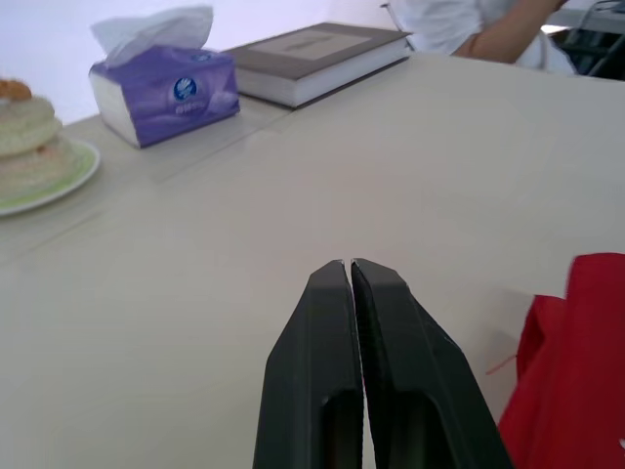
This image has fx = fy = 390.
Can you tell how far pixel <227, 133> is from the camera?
398 millimeters

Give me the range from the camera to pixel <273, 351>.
68 millimeters

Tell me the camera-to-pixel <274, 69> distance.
438 millimeters

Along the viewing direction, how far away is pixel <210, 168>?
340 millimeters

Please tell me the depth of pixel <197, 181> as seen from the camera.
325 millimeters

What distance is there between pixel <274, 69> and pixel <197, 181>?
191 millimeters

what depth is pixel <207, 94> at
392 millimeters

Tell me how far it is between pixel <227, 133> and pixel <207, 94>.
44 millimeters

